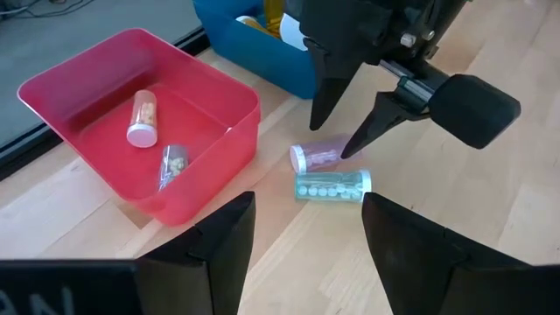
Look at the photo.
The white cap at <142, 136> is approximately 1.1 in in width.
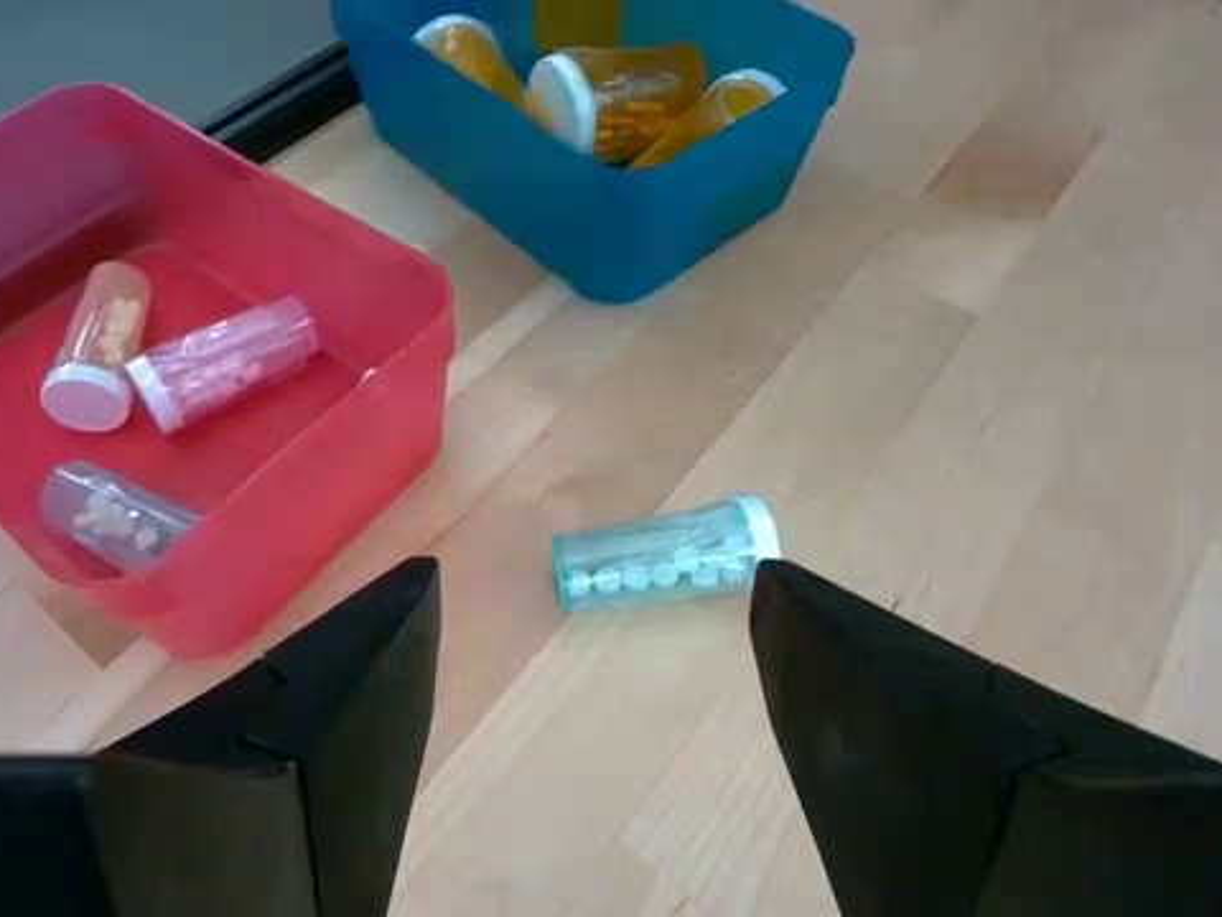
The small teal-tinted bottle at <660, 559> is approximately 1.0 in in width.
